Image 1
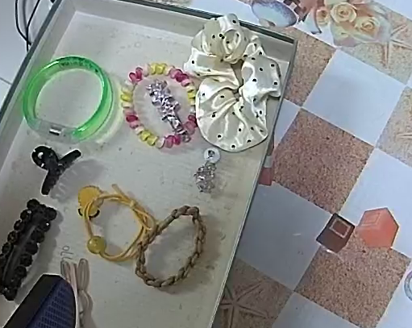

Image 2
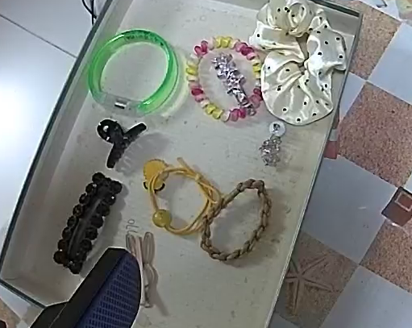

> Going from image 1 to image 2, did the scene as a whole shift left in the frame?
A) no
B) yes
A
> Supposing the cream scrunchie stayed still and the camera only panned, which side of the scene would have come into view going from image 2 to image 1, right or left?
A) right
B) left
A
